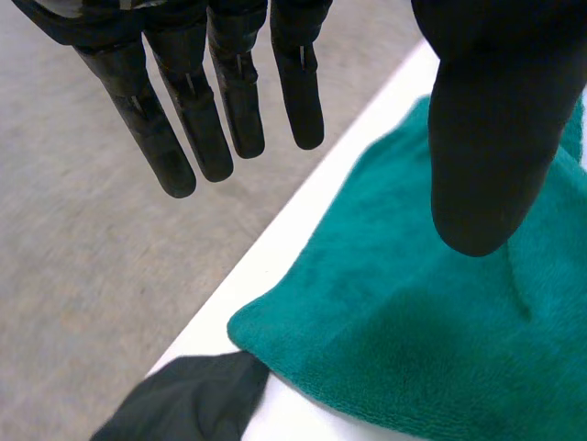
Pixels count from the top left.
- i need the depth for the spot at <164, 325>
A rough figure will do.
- The camera is 64 cm from the spot at <164, 325>.
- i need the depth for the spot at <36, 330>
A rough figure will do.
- The camera is 56 cm from the spot at <36, 330>.
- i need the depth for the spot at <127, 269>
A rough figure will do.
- The camera is 61 cm from the spot at <127, 269>.
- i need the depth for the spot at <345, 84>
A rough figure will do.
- The camera is 80 cm from the spot at <345, 84>.
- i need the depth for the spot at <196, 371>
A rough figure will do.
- The camera is 40 cm from the spot at <196, 371>.
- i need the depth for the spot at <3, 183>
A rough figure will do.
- The camera is 54 cm from the spot at <3, 183>.
